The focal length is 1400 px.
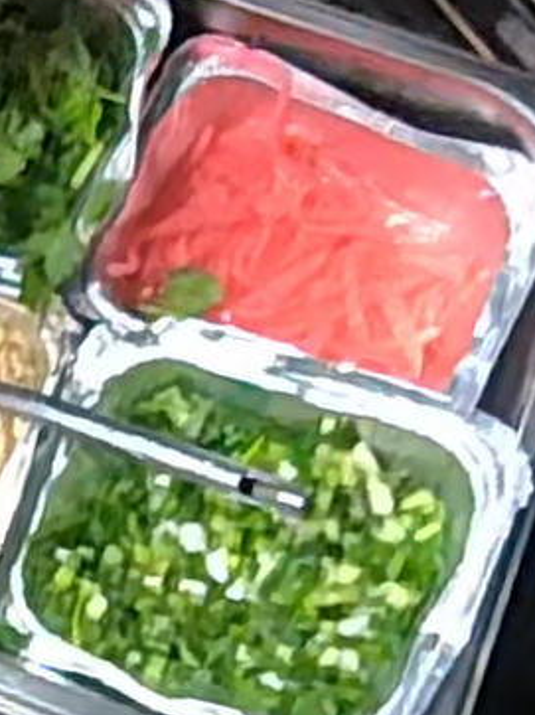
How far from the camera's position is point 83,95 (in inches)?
19.93

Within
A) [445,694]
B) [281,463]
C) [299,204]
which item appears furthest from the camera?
[299,204]

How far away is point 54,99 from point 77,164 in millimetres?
25

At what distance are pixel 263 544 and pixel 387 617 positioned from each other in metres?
0.053

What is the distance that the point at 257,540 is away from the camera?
1.575 ft

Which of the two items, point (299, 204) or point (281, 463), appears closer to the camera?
point (281, 463)

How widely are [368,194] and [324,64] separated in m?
0.052

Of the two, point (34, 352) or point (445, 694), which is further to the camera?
point (34, 352)

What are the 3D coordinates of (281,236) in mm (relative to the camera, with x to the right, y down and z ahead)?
(5, -45, 522)

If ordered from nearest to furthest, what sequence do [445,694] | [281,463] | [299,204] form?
[445,694], [281,463], [299,204]

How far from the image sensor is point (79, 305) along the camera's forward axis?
47.9 centimetres

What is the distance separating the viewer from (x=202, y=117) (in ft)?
1.737

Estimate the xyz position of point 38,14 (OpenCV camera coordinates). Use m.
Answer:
(-0.083, -0.125, 0.503)

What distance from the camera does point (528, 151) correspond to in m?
0.500

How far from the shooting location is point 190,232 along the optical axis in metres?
0.520

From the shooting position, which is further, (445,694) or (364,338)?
(364,338)

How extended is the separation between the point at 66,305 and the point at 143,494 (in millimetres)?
72

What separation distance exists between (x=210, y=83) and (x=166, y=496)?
0.156 m

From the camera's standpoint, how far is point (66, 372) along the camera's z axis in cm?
47.0

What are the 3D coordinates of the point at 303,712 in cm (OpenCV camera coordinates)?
(1.1, 11.1, 44.2)

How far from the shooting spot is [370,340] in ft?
1.662

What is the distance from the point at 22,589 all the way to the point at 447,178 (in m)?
0.215

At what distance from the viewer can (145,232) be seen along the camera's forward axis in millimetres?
510
